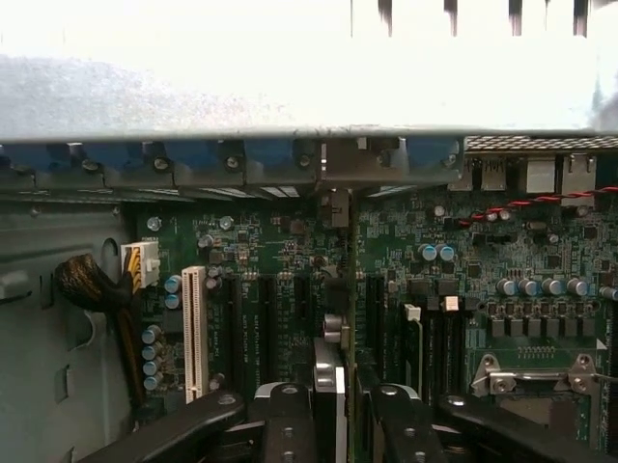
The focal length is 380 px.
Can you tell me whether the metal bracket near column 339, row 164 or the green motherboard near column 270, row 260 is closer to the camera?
the metal bracket
